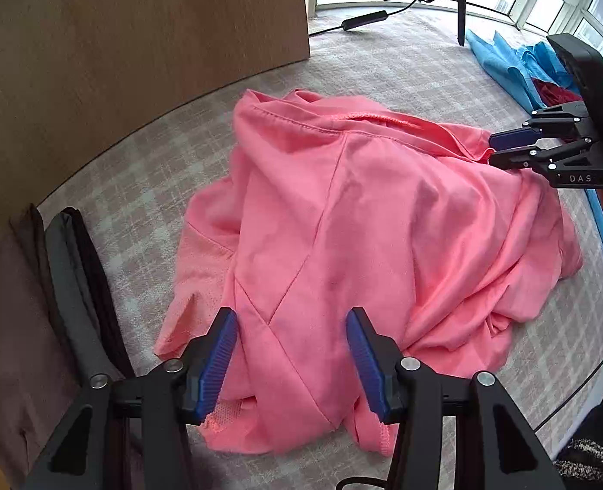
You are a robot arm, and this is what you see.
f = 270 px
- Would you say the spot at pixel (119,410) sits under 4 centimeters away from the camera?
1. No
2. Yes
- 1.
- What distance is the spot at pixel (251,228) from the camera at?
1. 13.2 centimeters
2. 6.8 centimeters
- 1.
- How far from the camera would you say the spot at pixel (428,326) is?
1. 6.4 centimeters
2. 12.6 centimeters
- 2.
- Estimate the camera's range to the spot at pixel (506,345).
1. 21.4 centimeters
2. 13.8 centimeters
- 2.
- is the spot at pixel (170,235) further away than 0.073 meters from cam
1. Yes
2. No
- 1.
